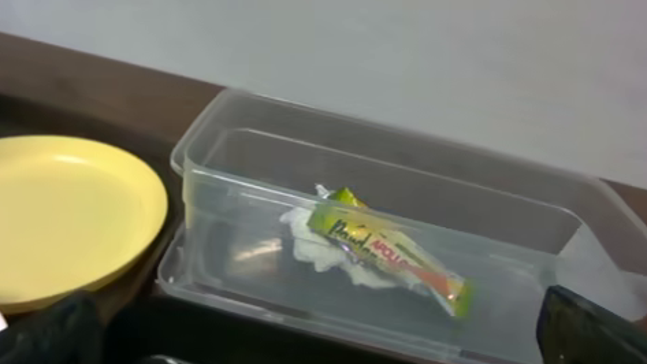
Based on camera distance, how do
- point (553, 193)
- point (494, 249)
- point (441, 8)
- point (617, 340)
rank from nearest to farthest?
point (617, 340), point (494, 249), point (553, 193), point (441, 8)

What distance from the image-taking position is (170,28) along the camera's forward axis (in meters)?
0.578

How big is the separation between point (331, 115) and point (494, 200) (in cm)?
15.6

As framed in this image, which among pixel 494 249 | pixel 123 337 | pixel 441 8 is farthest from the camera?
pixel 441 8

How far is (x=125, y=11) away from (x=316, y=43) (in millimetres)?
259

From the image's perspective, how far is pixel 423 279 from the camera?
331 millimetres

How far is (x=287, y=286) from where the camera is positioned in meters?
0.319

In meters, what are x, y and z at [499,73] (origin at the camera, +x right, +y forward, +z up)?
(0.225, 0.568, 0.139)

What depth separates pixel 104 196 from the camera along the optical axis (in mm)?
358

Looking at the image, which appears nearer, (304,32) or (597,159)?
(304,32)

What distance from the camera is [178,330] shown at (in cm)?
25.2

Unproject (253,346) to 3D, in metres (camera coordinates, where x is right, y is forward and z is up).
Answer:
(-0.040, 0.255, -0.094)

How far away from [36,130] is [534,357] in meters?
0.474

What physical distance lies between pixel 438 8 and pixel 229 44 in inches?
10.68

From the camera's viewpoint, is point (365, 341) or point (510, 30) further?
point (510, 30)

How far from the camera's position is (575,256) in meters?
0.374

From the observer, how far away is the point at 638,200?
1.974ft

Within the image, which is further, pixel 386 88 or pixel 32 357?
pixel 386 88

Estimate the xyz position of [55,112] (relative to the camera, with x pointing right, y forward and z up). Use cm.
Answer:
(-28.1, 45.1, 7.2)

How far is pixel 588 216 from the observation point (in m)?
0.368

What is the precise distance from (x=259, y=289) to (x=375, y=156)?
14.3 centimetres

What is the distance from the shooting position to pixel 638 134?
59.1 centimetres

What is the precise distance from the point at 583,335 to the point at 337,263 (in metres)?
0.255
